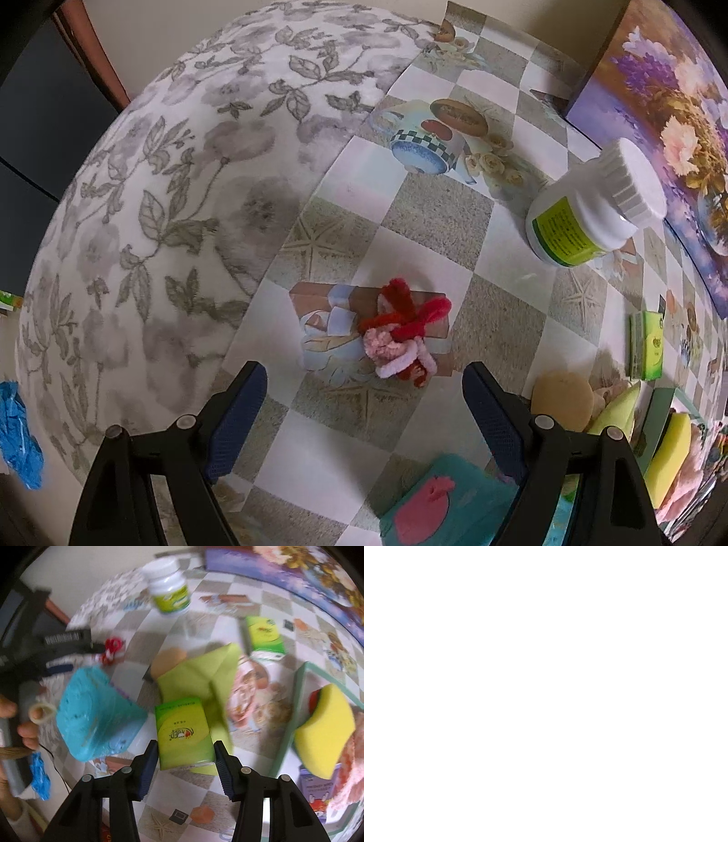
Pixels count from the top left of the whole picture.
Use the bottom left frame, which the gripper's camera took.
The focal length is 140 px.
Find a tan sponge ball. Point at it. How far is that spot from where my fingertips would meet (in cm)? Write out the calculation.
Where the fingertips would meet: pixel (185, 745), depth ≈ 12.9 cm
Tan sponge ball: pixel (168, 659), depth ≈ 16.3 cm
Ahead = object depth − fingertip depth = 16.3 − 12.9 = 3.4 cm
Right of the fingertips ≈ -2.0 cm
Down from the fingertips ≈ -9.4 cm
Distance = √(ahead² + right² + down²) = √(3.4² + (-2.0)² + (-9.4)²) = 10.2 cm
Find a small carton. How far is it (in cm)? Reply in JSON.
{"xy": [266, 639], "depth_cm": 14.1}
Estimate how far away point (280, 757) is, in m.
0.122
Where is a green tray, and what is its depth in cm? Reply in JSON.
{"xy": [295, 705], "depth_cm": 12.3}
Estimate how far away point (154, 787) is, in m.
0.160
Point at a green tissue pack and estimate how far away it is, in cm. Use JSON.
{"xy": [183, 734], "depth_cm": 11.4}
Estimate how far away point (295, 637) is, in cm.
15.3
